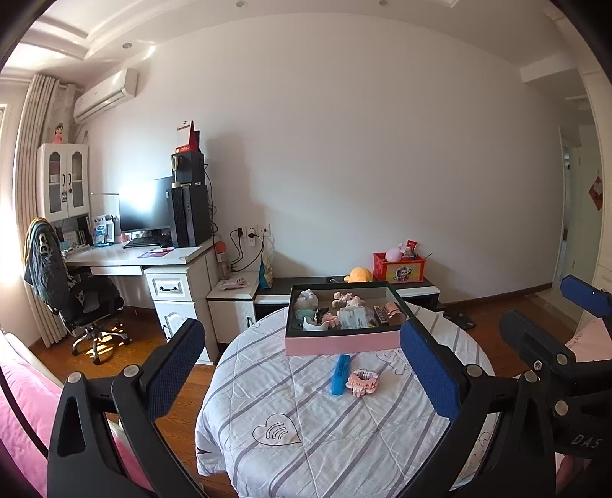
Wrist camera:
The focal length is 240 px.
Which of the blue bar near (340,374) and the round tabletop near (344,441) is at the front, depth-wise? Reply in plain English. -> Weighing the blue bar near (340,374) against the round tabletop near (344,441) for camera distance, the nearer is the round tabletop.
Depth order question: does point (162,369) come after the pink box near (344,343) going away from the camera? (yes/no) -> No
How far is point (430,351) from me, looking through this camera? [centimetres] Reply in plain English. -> Looking through the camera, point (430,351) is about 8 cm away.
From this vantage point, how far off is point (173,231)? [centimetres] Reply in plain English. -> The camera is separated from point (173,231) by 129 cm.
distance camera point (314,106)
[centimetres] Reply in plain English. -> Point (314,106) appears at a camera distance of 143 cm.
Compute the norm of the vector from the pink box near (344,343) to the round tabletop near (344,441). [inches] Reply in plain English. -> The distance from the pink box near (344,343) to the round tabletop near (344,441) is 8 in.
